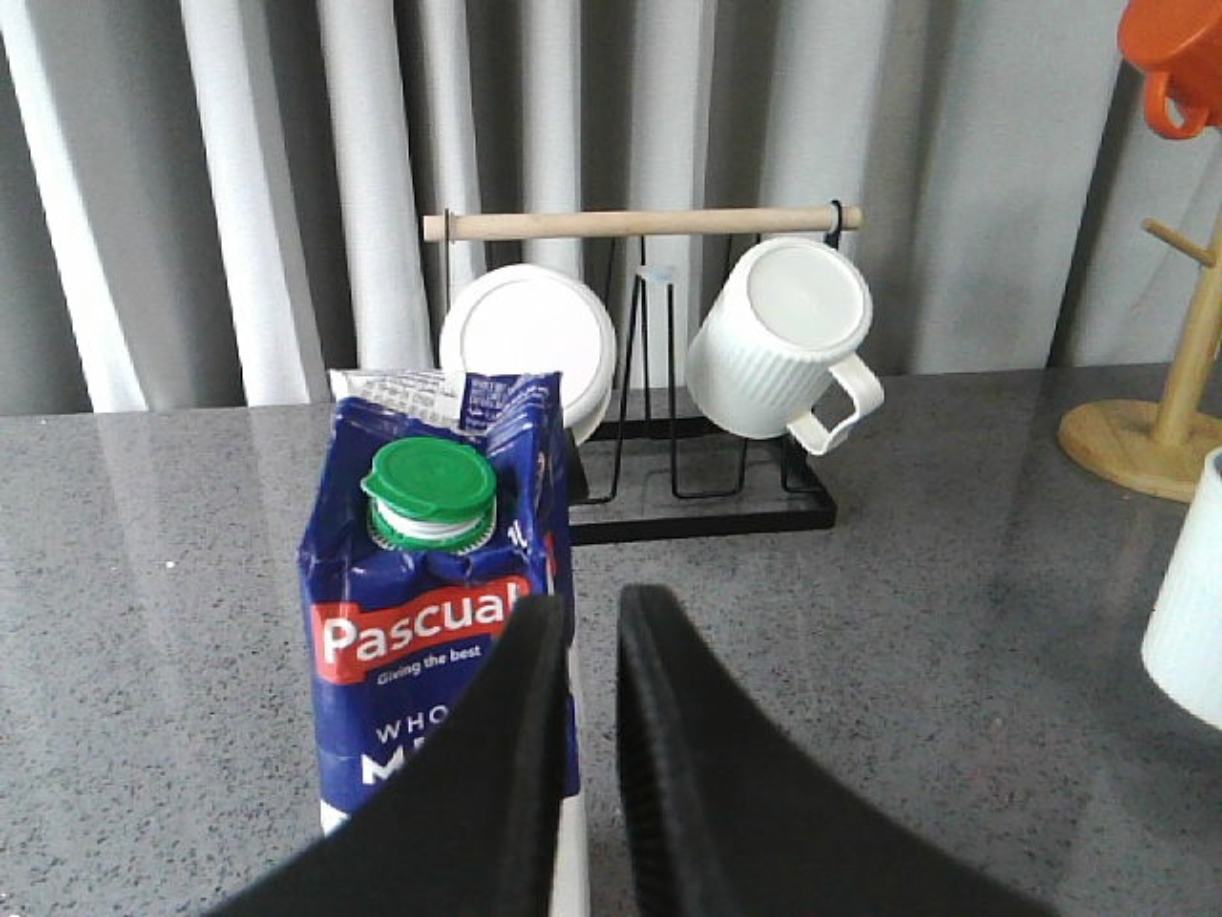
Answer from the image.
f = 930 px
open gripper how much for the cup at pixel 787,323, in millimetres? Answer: Around 101 millimeters.
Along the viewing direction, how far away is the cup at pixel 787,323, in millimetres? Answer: Around 480 millimeters.
